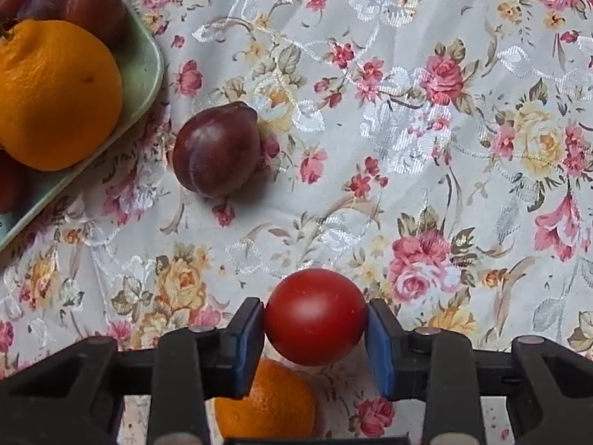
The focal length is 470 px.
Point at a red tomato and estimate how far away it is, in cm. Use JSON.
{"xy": [316, 316], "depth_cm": 12.7}
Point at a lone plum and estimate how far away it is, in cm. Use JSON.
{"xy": [214, 149], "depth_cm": 18.0}
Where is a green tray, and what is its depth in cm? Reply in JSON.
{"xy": [142, 76], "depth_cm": 22.4}
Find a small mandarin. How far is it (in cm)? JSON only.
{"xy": [266, 402], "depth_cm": 15.5}
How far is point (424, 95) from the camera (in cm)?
20.0
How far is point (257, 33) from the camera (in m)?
0.22
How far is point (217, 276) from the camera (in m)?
0.20
